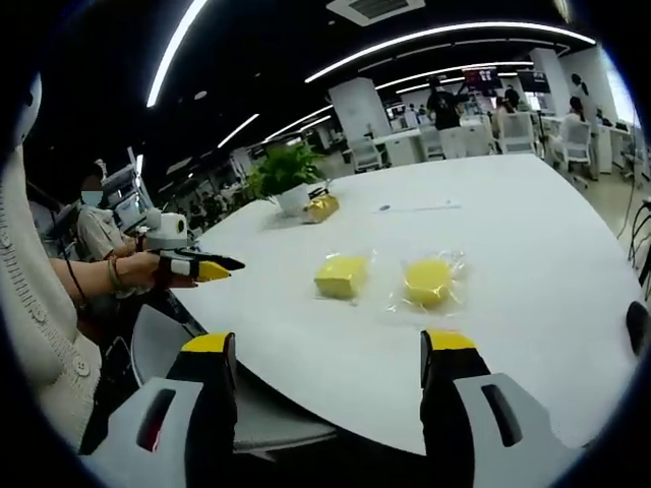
Q1. Cutting the photo along a vertical line between the potted plant and the round yellow silicone block at (428, 277), which half, right or left, would the round yellow silicone block at (428, 277) end up in?
Options: right | left
A1. right

Q2. From the camera's viewpoint, would 'go left of the round yellow silicone block at (428, 277)' be a good hint for finding the potted plant?
Options: yes | no
A2. yes

Q3. For a loop over y counting up from 0 in top-left-origin pixel coordinates, which is reached first, the yellow rectangular silicone block at (340, 279) or the potted plant?
Options: the yellow rectangular silicone block | the potted plant
A3. the potted plant

Q4. Which of the potted plant or the yellow rectangular silicone block at (340, 279) survives longer if the picture is cropped upward from its bottom?
Options: the potted plant | the yellow rectangular silicone block
A4. the potted plant

